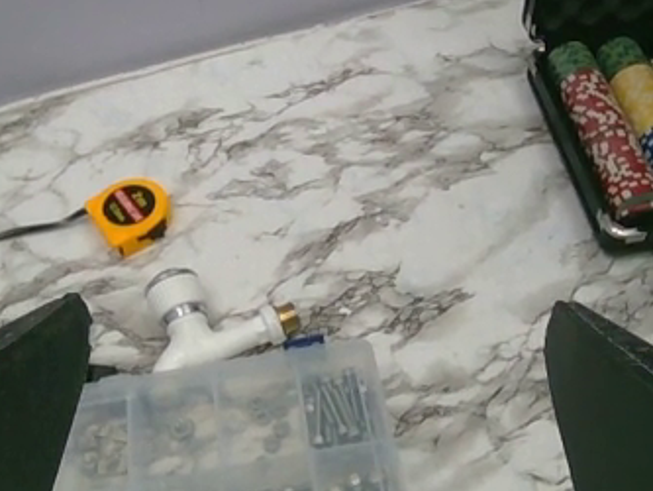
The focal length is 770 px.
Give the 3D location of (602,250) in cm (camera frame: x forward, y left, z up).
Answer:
(56.4, -20.5, -0.3)

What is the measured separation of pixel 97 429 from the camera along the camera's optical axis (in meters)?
0.454

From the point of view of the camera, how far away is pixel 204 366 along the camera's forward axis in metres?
0.474

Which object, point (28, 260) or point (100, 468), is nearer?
point (100, 468)

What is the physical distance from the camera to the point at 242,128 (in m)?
0.658

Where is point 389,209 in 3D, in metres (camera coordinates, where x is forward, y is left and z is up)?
(0.598, -0.049, 0.029)

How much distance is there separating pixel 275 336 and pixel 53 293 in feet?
0.571

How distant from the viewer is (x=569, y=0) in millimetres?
636

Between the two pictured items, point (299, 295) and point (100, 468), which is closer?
point (100, 468)

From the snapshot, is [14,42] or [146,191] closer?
[146,191]

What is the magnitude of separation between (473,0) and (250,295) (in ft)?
1.301

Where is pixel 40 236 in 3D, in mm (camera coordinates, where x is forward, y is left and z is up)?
(597, 220, 7)

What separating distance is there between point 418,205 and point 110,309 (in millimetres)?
243

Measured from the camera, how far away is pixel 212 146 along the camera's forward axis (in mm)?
647

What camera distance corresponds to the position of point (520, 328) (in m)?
0.529

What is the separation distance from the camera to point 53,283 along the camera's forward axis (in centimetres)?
56.9

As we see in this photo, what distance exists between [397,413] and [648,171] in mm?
253

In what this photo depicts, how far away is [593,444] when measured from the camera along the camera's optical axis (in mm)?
123

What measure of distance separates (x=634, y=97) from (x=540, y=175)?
0.318ft

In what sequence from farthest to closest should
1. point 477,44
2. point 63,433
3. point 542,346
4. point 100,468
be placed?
1. point 477,44
2. point 542,346
3. point 100,468
4. point 63,433

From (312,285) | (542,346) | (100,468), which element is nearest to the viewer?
(100,468)

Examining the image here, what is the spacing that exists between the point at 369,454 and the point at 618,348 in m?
0.348

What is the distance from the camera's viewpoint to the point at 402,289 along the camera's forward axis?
553 mm
